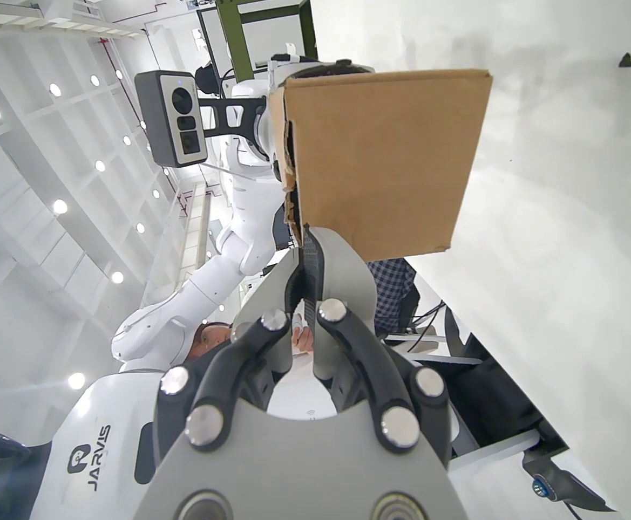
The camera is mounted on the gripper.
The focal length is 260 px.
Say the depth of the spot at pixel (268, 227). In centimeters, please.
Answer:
About 45.8 centimeters
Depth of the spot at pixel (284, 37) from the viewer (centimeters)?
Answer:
About 85.7 centimeters
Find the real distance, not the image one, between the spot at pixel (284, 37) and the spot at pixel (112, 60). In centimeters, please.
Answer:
About 687.1 centimeters
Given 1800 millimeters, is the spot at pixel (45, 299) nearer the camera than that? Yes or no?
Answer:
No
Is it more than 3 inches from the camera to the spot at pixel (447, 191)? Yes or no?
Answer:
Yes
